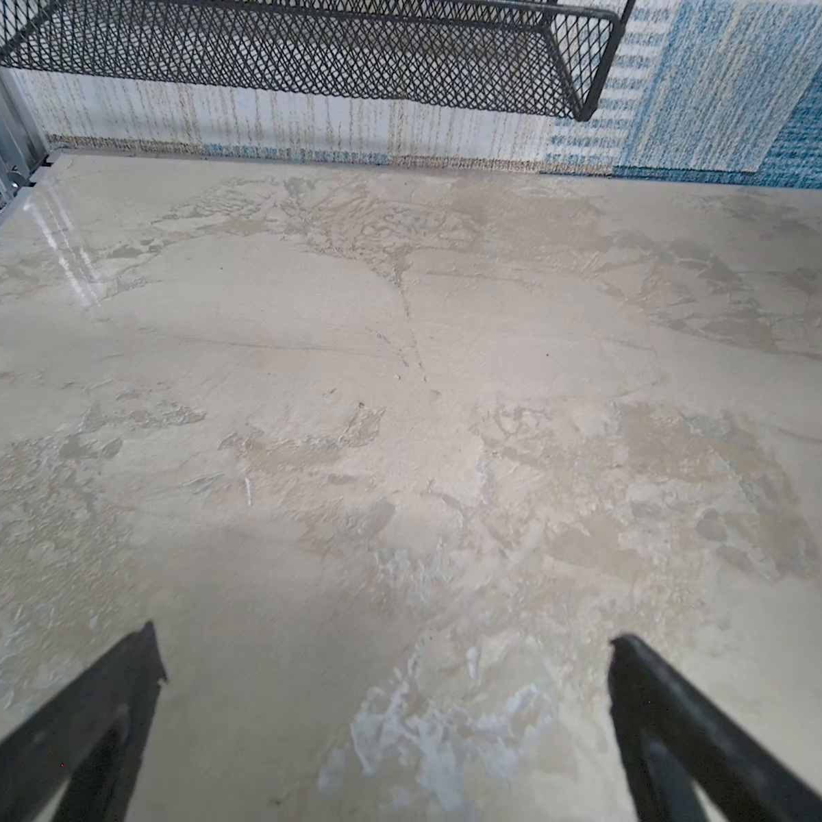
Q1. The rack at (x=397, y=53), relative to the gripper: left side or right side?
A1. right

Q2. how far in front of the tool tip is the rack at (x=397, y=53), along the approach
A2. ~0.318 meters

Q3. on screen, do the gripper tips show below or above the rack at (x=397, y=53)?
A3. below

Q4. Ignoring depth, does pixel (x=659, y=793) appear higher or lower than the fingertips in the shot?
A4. lower

